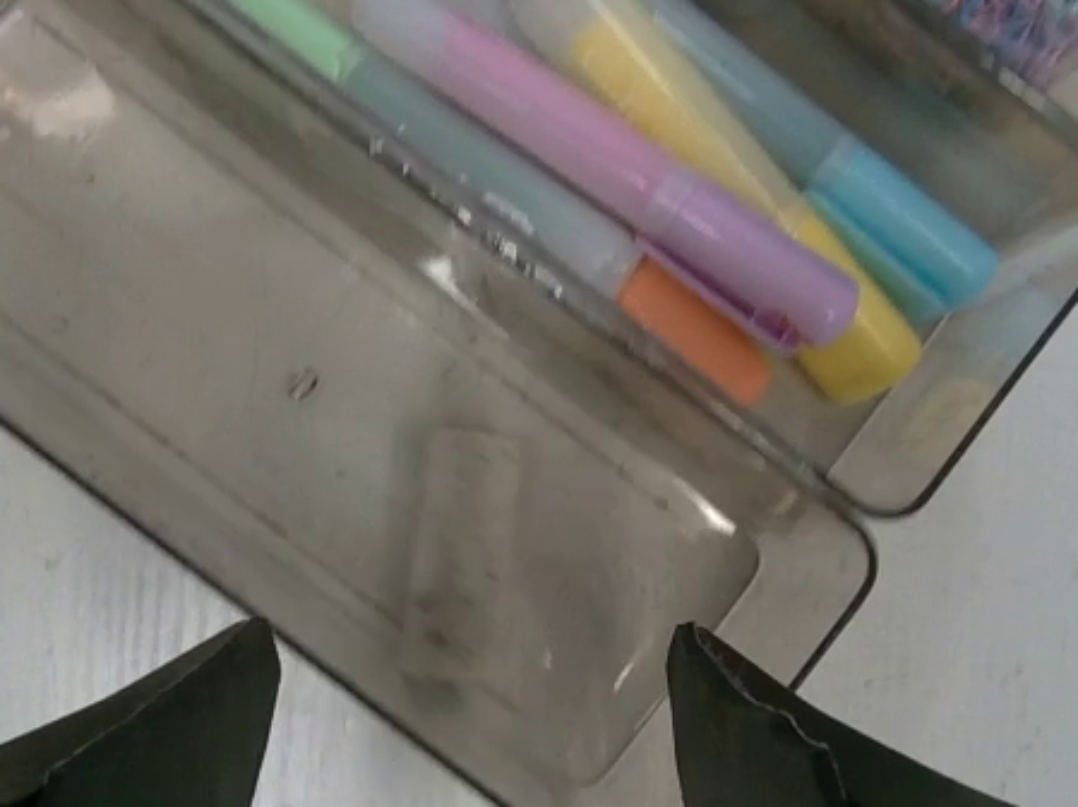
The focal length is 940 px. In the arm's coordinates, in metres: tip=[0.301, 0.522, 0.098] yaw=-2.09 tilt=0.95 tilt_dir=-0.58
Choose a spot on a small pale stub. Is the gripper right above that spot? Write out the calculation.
Small pale stub: pixel (462, 539)
Spot straight below the gripper: (459, 630)
Gap right in the image ≈ 0.000 m
Gap up in the image ≈ 0.022 m
Image right, in the arm's axes = (cos(yaw), sin(yaw)) = (cos(-2.09), sin(-2.09)) = (-0.496, -0.868)
Image up, in the arm's axes = (-sin(yaw), cos(yaw)) = (0.868, -0.496)
Move = gap right * image right + gap up * image up = 0.000 * (-0.496, -0.868) + 0.022 * (0.868, -0.496) = (0.019, -0.011) m
Target = tip + move = (0.301, 0.522) + (0.019, -0.011) = (0.320, 0.511) m
Distance to move = sqrt(0.019^2 + (-0.011)^2) = 0.022 m
Lined up (within 0.02 m)? 0.022 >= 0.02, so no
